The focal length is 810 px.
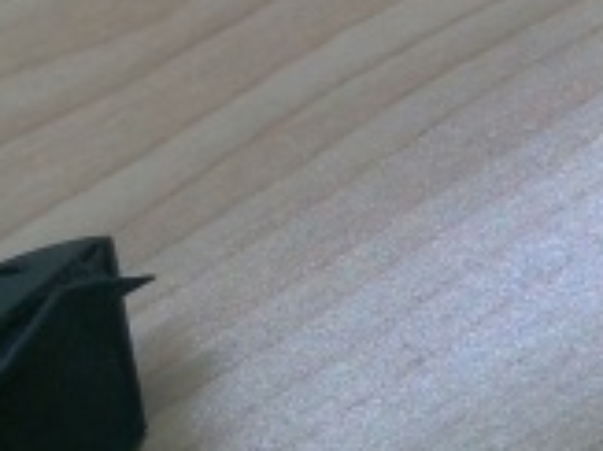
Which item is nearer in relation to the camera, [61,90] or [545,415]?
[545,415]

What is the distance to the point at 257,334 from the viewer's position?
104mm

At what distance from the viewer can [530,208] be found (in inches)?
4.12

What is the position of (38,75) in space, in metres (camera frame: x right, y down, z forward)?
(-0.037, -0.021, 0.128)

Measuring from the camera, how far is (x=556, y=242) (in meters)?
0.10

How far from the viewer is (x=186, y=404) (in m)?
0.10

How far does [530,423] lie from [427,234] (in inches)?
1.12

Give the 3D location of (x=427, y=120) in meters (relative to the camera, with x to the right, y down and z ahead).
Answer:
(0.018, -0.015, 0.114)

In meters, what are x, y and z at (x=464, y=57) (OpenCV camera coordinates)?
(0.024, -0.025, 0.117)

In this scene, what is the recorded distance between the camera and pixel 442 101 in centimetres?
11.5

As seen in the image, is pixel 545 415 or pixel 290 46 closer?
pixel 545 415

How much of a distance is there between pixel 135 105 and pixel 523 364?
66 mm

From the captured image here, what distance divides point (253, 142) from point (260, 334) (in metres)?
0.03

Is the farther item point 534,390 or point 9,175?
point 9,175

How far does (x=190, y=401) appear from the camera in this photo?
0.10m

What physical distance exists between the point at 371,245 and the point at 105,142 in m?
0.04

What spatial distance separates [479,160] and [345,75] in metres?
0.02

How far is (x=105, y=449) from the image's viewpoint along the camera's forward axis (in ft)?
0.28

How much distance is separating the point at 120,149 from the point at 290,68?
0.03 meters

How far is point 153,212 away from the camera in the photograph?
0.11 meters

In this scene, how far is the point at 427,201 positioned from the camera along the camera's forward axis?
0.354 ft
